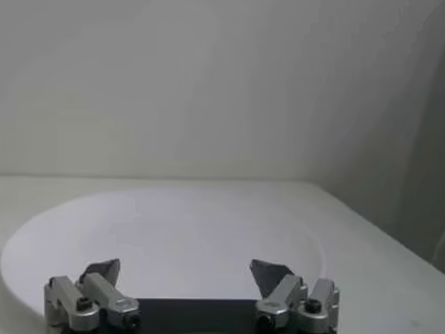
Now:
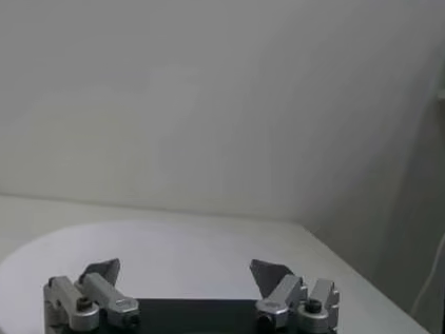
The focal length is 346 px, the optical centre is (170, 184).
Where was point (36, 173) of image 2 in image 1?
[44, 150]
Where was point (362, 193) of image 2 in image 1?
[376, 144]
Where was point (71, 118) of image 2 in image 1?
[73, 92]
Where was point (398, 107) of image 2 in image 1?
[411, 51]
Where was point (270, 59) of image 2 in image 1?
[272, 11]
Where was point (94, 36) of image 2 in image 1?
[88, 4]
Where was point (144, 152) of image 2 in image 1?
[150, 120]
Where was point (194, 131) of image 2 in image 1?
[198, 94]
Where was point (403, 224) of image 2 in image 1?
[420, 174]
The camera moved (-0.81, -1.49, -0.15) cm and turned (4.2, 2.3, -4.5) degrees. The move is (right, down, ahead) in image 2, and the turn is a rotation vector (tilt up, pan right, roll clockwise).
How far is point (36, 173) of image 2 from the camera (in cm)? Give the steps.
Match in image 1: (44, 150)
Lens distortion: small
With the camera's turn undone = (44, 150) rotated by (-4.2, -2.3, 4.5) degrees = (31, 165)
Parallax in y = 165 - 173 = -8 px, too small to triangulate
Estimated depth ≈ 63.5 cm
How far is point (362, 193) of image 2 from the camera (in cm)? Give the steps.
Match in image 1: (376, 144)
Lens distortion: small
With the camera's turn undone = (376, 144) rotated by (-4.2, -2.3, 4.5) degrees = (358, 185)
Parallax in y = 185 - 193 = -8 px, too small to triangulate
Estimated depth ≈ 68.0 cm
